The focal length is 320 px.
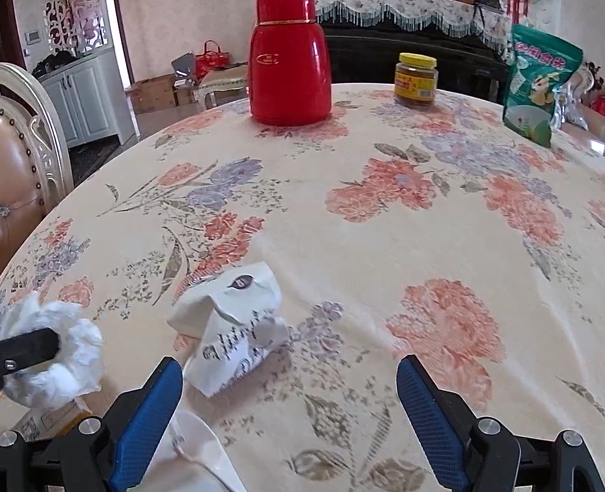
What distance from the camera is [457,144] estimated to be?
1.469 feet

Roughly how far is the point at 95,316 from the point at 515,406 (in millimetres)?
320

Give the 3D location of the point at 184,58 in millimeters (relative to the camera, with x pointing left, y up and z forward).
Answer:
(1342, 2257, 3113)

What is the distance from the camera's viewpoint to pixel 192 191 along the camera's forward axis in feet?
1.134

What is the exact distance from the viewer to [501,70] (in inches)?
70.64

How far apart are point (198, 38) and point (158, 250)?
3886mm

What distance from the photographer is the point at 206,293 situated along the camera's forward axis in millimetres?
170

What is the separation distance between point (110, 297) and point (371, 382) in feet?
0.706

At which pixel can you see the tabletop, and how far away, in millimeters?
[390,248], 267 millimeters

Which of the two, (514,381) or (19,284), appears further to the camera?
(19,284)

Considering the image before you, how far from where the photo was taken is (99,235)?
0.971 ft

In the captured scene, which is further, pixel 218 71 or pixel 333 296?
pixel 218 71

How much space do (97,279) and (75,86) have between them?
309.5 cm

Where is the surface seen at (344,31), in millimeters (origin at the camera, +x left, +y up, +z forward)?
(-297, 1462, 1794)

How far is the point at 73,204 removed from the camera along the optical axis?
0.353 meters

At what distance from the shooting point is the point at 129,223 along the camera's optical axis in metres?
0.307

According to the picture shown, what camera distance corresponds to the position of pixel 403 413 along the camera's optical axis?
0.528 feet

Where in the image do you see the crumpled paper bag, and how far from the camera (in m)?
(236, 326), 0.161 m

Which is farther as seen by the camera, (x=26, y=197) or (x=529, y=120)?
(x=529, y=120)
